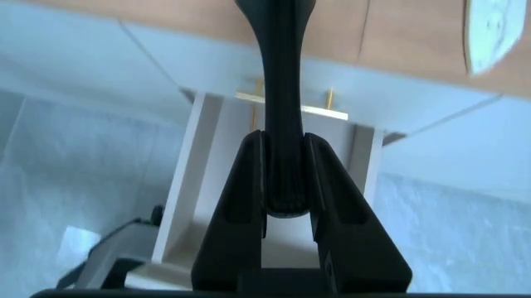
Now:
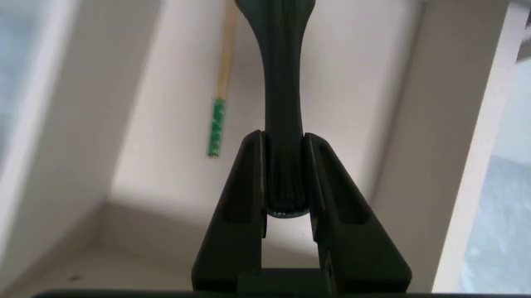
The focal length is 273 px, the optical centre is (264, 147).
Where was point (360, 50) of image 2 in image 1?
[331, 134]
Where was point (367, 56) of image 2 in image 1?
[336, 137]
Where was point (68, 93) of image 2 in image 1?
[191, 170]
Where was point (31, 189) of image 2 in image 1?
[178, 214]
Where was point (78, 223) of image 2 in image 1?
[186, 234]
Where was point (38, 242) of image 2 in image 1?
[176, 241]
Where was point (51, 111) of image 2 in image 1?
[186, 179]
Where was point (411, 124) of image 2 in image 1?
[354, 176]
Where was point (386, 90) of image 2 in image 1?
[347, 156]
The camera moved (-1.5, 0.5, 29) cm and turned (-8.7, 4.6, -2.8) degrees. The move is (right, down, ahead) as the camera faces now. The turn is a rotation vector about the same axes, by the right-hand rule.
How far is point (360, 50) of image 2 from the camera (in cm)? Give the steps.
Same point in image 1: (331, 134)
Lens distortion: small
Corrected for the turn = (331, 134) rotated by (8.7, -4.6, 2.8) degrees = (311, 95)
Parallax in x = 311 - 360 = -49 px
Pixels from centre = 311 - 264 = 47 px
Depth = (focal length · move right - pixels from centre · move ahead) / parallax = (273 · (-1.5) - 47 · 29) / (-49) = (-409.5 - 1363) / (-49) = -1772.5 / (-49) = 36.2 cm
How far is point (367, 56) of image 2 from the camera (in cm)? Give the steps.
Same point in image 1: (336, 137)
Lens distortion: small
Corrected for the turn = (336, 137) rotated by (8.7, -4.6, 2.8) degrees = (315, 99)
Parallax in x = 315 - 367 = -52 px
Pixels from centre = 315 - 264 = 51 px
Depth = (focal length · move right - pixels from centre · move ahead) / parallax = (273 · (-1.5) - 51 · 29) / (-52) = (-409.5 - 1479) / (-52) = -1888.5 / (-52) = 36.3 cm
